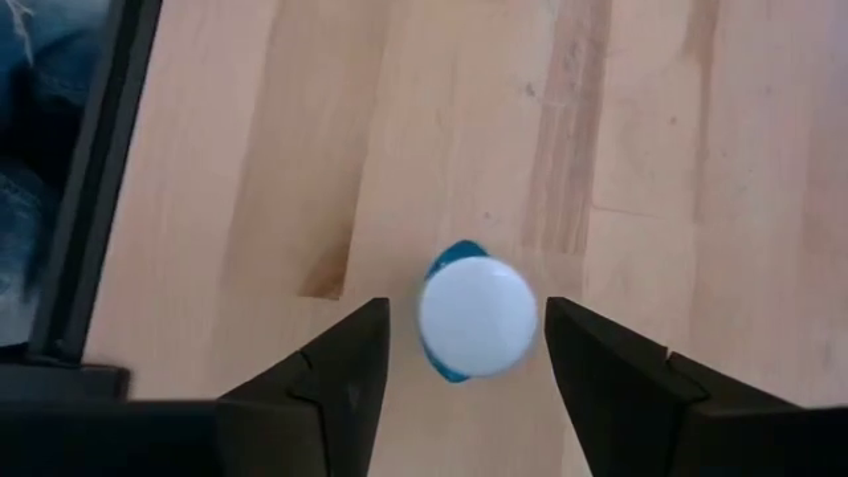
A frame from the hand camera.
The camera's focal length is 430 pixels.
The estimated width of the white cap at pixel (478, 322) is 0.9 inches.
